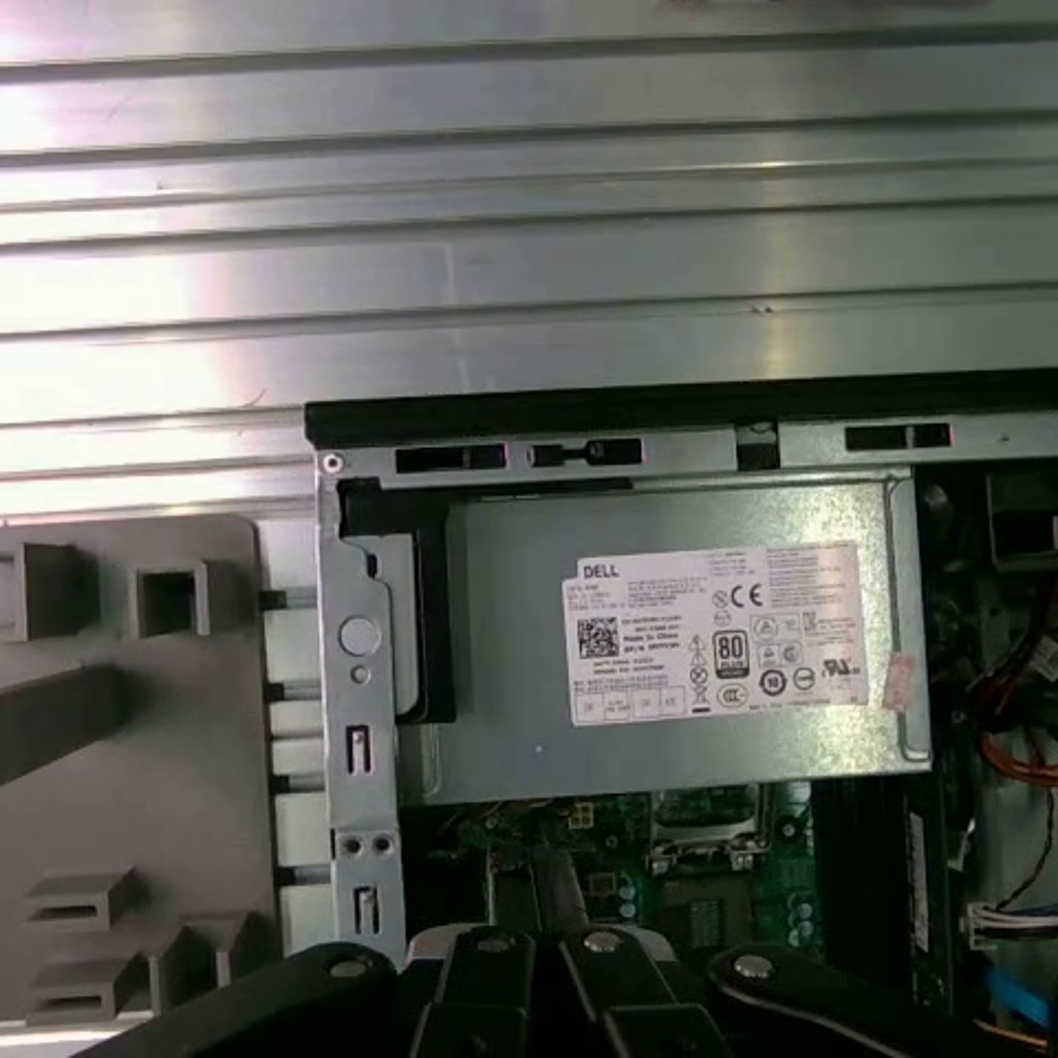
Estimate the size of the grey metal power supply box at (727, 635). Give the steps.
Actual size: about 12.0 cm
Edge pixels: (457, 653), (921, 623)
Size in the image = sqrt((921 - 457)^2 + (653 - 623)^2) = 465 px
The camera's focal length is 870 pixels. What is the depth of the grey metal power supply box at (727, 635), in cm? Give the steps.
Depth = focal length * actual size / size in the image = 870 * 12.0 / 465 = 22.5 cm
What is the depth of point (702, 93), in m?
0.393
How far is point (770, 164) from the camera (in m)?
0.392
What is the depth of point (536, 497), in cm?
22.3
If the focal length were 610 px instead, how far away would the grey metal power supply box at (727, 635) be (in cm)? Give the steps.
Depth = focal length * actual size / size in the image = 610 * 12.0 / 465 = 15.7 cm
